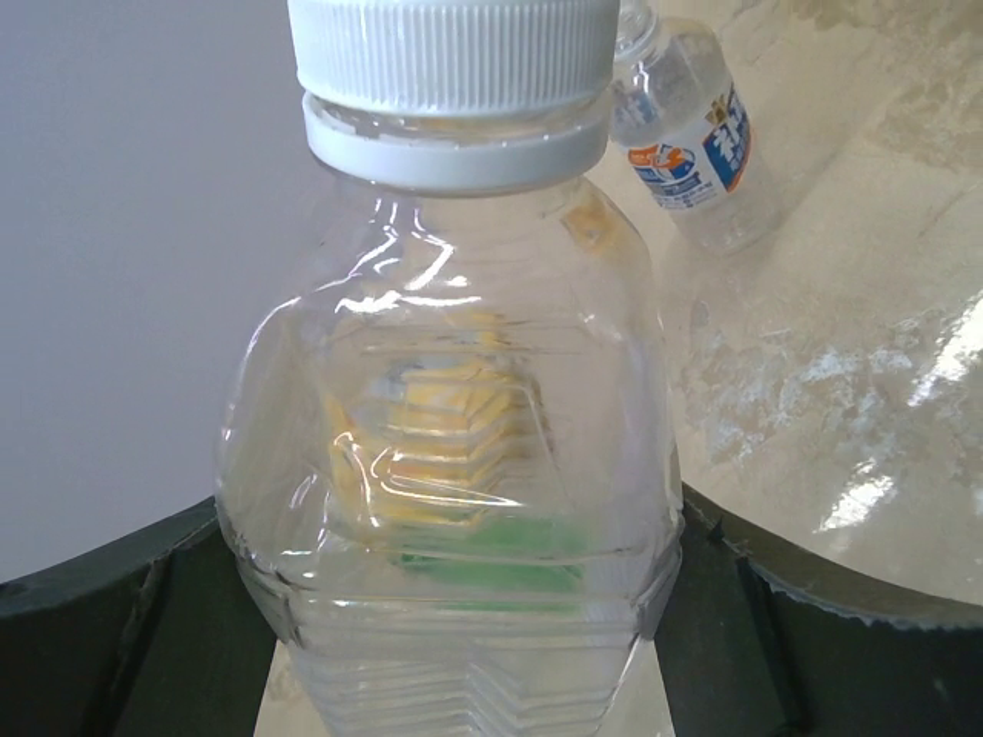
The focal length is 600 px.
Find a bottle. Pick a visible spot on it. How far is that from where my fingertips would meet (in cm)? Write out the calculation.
Where the fingertips would meet: pixel (468, 472), depth: about 14.8 cm
Bottle: pixel (681, 123), depth: about 31.0 cm
Ahead = object depth - fingertip depth = 31.0 - 14.8 = 16.2 cm
Right of the fingertips: about 10.2 cm
Down from the fingertips: about -15.4 cm
Straight-line distance = sqrt(ahead^2 + right^2 + down^2) = sqrt(16.2^2 + 10.2^2 + (-15.4)^2) = 24.6 cm
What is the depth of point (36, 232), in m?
0.476
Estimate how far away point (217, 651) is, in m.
0.100
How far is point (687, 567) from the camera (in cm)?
10.5
